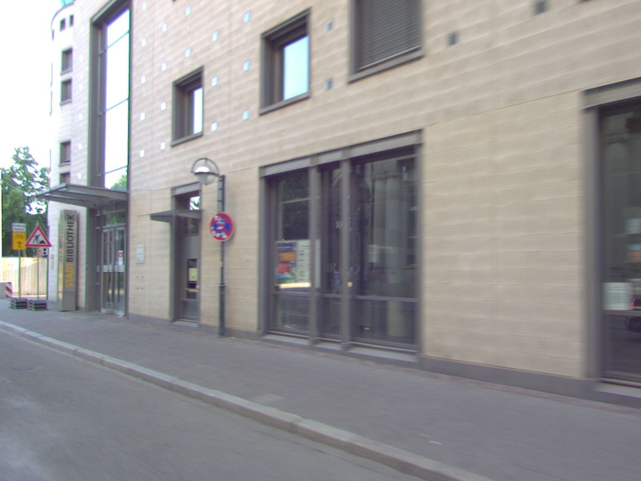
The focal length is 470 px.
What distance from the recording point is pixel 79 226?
649 inches

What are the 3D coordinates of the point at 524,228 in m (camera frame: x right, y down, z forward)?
(2.48, -0.15, 5.58)

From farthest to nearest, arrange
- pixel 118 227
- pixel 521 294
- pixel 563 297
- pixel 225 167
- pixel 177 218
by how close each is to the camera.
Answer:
pixel 118 227 → pixel 177 218 → pixel 225 167 → pixel 521 294 → pixel 563 297

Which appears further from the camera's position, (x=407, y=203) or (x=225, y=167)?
(x=225, y=167)

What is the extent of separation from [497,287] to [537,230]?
836mm

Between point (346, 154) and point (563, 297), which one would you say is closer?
point (563, 297)

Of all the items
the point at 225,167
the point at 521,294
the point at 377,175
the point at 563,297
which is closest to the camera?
the point at 563,297

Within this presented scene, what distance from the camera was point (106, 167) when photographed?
15.9 m

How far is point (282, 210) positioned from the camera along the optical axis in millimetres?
9642

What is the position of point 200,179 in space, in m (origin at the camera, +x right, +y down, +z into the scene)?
(-2.74, -1.35, 11.01)

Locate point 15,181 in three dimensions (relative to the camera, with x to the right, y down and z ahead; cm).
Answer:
(-3505, -659, 5640)

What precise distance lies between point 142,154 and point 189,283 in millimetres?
4064

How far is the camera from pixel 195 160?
36.6 feet

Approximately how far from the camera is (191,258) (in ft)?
37.9

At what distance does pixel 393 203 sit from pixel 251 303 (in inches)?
135

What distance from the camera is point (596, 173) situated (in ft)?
16.7

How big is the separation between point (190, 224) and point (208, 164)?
208 cm

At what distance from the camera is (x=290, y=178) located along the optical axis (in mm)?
9249

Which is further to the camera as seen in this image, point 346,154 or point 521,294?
point 346,154

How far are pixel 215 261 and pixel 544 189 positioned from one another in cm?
710

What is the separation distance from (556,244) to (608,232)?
0.54m

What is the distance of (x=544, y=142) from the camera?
18.0ft

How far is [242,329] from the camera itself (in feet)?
31.5
